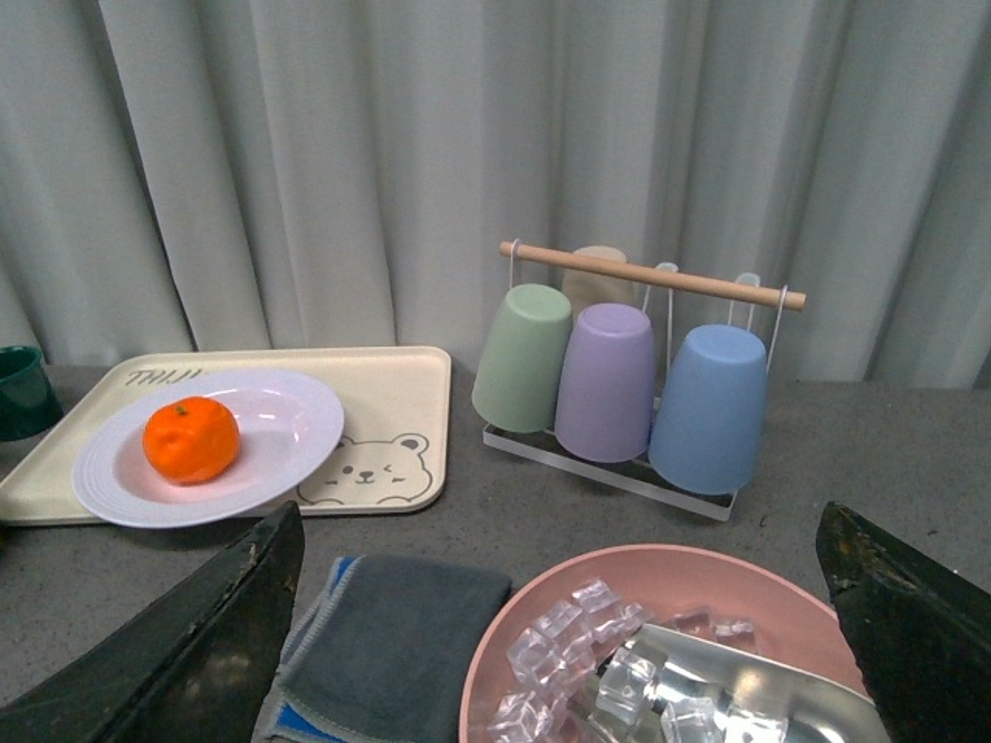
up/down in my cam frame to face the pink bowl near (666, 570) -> Down
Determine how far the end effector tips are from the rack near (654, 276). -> 413 mm
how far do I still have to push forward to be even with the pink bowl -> 154 mm
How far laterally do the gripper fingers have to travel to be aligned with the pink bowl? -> Right 81 mm
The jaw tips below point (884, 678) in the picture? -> No
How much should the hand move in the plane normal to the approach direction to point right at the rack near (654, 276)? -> Right 115 mm, down 103 mm
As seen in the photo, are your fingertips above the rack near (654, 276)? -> No
